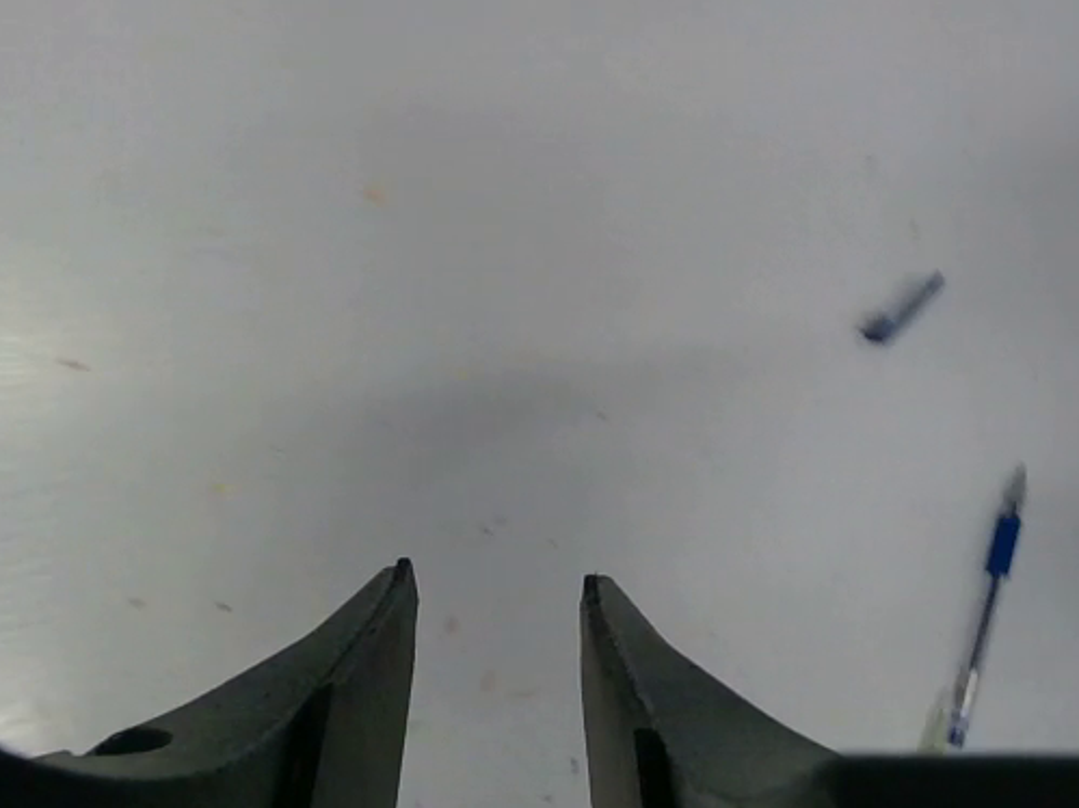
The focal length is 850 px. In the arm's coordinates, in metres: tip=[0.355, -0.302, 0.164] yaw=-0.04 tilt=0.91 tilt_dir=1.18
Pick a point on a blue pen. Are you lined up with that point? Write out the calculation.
Blue pen: pixel (1008, 521)
Where the gripper would land, going straight down: (336, 519)
Error right in the image ~ 0.315 m
Error up in the image ~ -0.007 m
Image right, in the arm's axes = (cos(yaw), sin(yaw)) = (cos(-0.04), sin(-0.04)) = (0.999, -0.040)
Image up, in the arm's axes = (-sin(yaw), cos(yaw)) = (0.040, 0.999)
Move = error right * image right + error up * image up = 0.315 * (0.999, -0.040) + (-0.007) * (0.040, 0.999) = (0.314, -0.020) m
New position = tip + move = (0.355, -0.302) + (0.314, -0.020) = (0.669, -0.322) m
Distance to move = sqrt(0.314**2 + (-0.020)**2) = 0.315 m
Lined up (within 0.02 m)? 0.315 >= 0.02, so no
